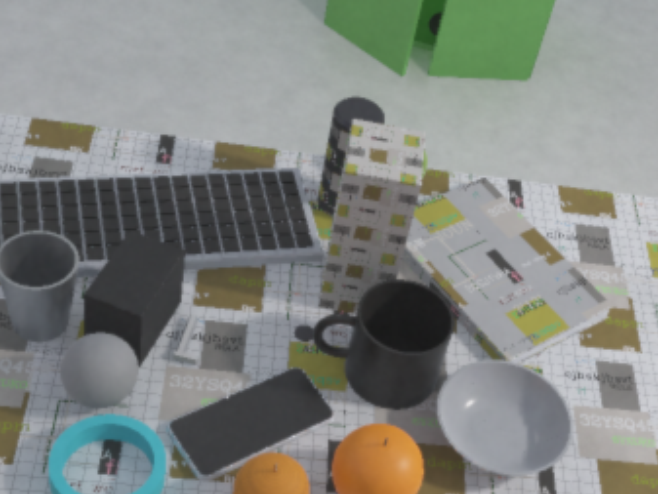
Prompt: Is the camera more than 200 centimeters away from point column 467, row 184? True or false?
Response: False

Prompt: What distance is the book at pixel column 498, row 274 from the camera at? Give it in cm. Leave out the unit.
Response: 128

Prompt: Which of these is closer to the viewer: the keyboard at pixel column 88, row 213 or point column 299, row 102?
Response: keyboard at pixel column 88, row 213

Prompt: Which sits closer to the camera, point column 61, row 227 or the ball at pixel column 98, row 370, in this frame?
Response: ball at pixel column 98, row 370

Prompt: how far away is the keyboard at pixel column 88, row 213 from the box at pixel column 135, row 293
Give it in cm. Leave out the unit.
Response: 17

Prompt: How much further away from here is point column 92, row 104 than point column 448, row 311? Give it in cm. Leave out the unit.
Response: 153

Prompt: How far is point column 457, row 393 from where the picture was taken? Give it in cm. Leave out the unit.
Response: 116

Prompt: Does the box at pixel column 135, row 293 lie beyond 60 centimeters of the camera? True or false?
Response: True

